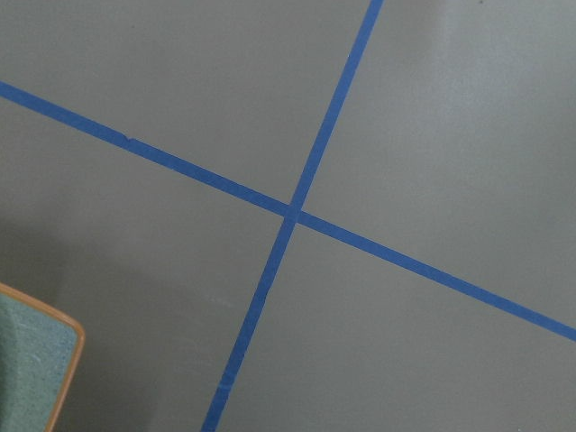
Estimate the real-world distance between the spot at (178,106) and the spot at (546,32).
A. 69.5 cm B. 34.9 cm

B

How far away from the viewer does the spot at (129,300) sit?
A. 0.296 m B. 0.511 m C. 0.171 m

A

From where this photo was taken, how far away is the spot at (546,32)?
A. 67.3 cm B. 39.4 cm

B

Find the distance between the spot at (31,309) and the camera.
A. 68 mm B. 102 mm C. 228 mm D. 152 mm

C

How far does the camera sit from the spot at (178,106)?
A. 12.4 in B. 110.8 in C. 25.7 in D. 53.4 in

A

